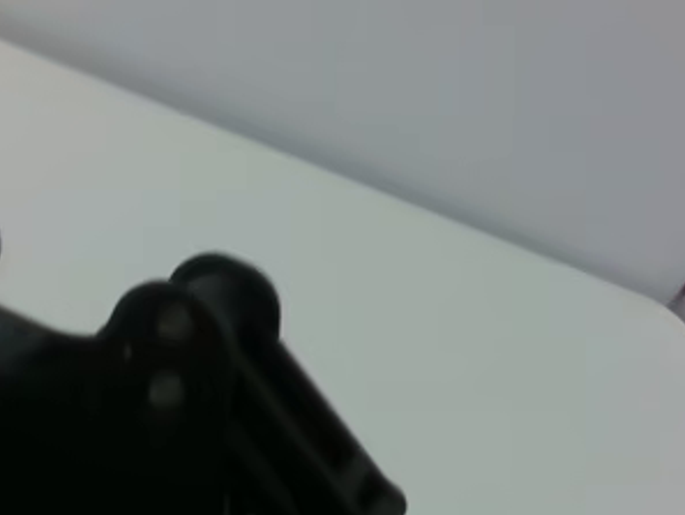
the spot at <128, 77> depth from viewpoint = 26.5 inches
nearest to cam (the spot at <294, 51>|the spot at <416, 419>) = the spot at <416, 419>
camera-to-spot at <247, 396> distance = 8.5 inches
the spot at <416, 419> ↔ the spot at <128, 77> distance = 9.0 inches
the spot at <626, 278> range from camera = 30.5 inches
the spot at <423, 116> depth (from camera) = 27.6 inches
